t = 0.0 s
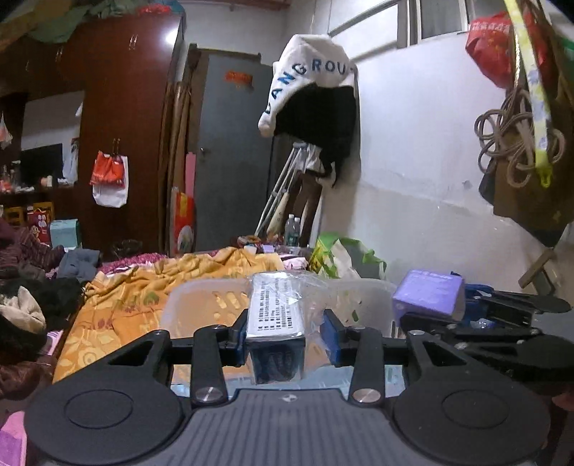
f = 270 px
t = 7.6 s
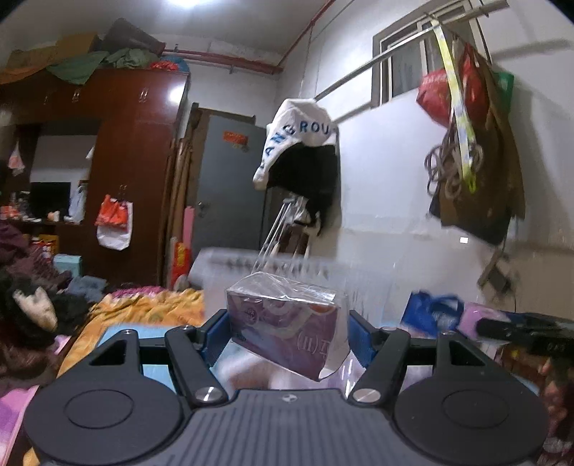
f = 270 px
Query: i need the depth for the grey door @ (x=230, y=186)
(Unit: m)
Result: 2.72 meters
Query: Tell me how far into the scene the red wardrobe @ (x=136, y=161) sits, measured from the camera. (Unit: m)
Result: 2.05 meters
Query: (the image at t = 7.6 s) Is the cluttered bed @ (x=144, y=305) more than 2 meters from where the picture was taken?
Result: nope
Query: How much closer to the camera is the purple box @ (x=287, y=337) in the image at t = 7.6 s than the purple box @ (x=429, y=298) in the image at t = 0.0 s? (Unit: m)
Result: 0.05 meters
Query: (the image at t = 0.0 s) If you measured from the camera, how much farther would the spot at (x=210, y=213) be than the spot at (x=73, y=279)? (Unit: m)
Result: 1.69 meters
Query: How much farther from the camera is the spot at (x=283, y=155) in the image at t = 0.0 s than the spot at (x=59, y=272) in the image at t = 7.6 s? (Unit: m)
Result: 1.41 meters
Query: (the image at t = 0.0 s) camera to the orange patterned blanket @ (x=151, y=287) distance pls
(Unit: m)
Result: 0.93 meters
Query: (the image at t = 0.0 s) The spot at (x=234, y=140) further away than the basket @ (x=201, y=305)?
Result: yep
